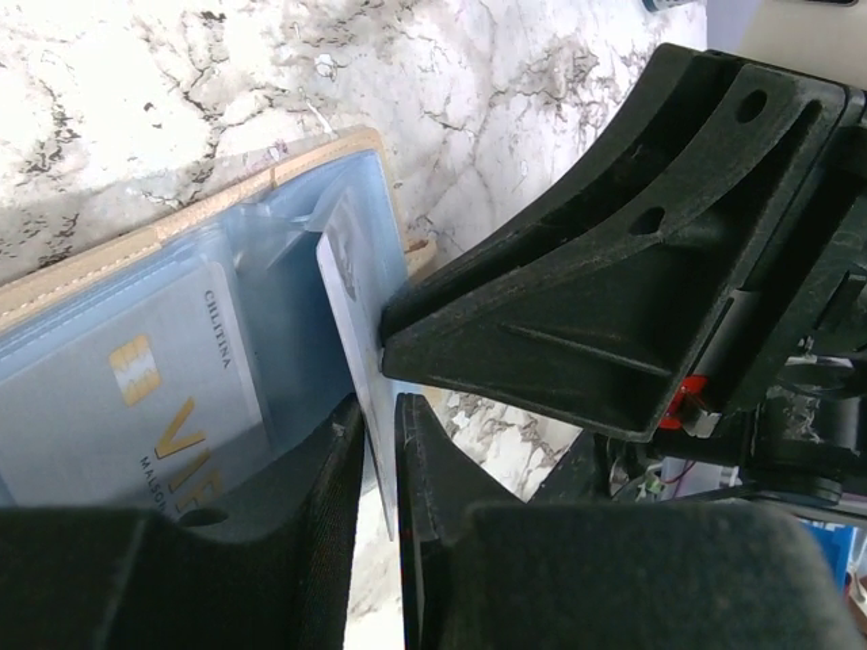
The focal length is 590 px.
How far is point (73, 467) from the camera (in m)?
0.119
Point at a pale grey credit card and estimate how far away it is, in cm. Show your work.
Position in the image: (122, 423)
Endpoints: (10, 490), (248, 359)
Span in pixels = √((248 − 10)² + (490 − 359)²) = 272 px
Actual span ≈ 5.8 cm
Distance = focal length × actual span ÷ span in pixels = 590 × 5.8 ÷ 272 = 12.6 cm
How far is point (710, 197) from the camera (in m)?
0.136
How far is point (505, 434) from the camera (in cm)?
28.2
